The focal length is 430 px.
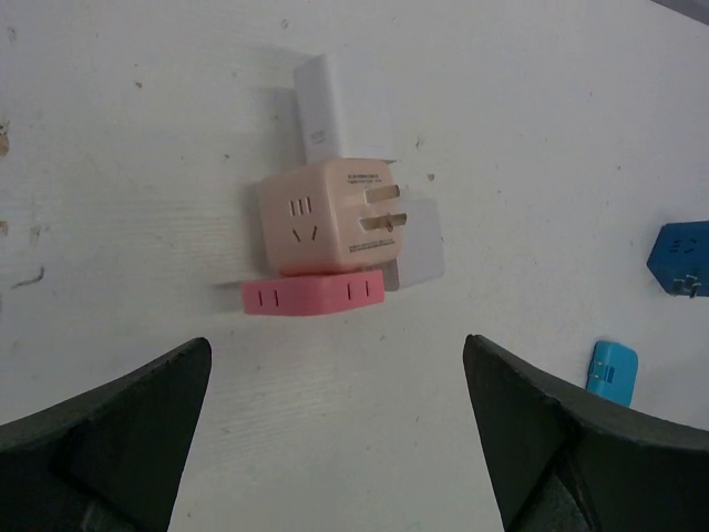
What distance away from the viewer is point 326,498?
0.286 meters

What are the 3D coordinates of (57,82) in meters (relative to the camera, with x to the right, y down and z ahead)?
(-0.151, -0.092, 0.211)

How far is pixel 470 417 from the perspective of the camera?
34.6 centimetres

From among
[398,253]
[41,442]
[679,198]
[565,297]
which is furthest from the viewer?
[679,198]

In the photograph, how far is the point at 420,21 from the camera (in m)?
0.316

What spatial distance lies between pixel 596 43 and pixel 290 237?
1.272 ft

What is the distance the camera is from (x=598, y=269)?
426 millimetres

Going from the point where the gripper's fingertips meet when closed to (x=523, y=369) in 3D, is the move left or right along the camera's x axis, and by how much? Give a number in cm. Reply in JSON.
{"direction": "right", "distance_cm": 4.9}

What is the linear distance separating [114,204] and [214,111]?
0.076 metres

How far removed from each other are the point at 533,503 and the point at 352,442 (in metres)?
0.217

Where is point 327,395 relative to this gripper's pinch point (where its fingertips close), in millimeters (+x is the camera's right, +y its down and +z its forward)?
(-14, 58, 137)

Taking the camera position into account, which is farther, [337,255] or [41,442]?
[337,255]

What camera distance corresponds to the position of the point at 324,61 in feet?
0.726

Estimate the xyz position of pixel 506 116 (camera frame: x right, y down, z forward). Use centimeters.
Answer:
(12.2, -12.8, 36.0)

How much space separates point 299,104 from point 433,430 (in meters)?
0.249

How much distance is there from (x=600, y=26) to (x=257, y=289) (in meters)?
0.435

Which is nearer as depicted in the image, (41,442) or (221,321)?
(41,442)

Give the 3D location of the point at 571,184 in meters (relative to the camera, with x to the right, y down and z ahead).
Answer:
(0.197, -0.080, 0.403)

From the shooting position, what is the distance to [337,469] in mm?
289

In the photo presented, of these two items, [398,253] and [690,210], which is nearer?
[398,253]

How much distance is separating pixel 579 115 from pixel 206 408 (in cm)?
40.6

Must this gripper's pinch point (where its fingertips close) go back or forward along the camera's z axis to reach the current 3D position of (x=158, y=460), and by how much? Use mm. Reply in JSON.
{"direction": "back", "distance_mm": 40}

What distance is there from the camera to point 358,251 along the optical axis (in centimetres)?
21.8

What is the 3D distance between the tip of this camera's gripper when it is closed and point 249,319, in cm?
12.6

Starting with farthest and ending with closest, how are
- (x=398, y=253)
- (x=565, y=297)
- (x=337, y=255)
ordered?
(x=565, y=297) > (x=398, y=253) > (x=337, y=255)

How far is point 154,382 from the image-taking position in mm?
106

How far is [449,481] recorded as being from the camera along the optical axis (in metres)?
0.337
